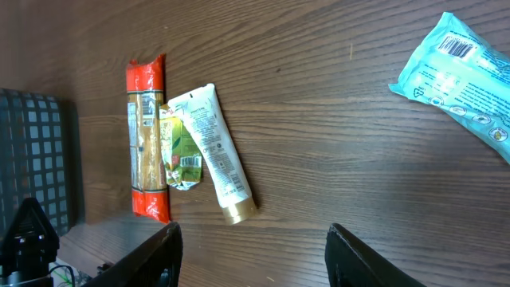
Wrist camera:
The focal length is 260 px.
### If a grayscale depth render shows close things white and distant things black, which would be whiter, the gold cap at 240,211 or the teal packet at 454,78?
the teal packet

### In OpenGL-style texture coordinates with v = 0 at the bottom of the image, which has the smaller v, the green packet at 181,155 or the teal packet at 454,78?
the green packet

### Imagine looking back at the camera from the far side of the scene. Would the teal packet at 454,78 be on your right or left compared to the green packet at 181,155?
left

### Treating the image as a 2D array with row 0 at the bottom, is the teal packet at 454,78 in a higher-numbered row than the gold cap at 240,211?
yes

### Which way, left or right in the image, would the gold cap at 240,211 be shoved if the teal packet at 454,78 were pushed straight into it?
left

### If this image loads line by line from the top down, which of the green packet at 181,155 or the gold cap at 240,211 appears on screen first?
the green packet

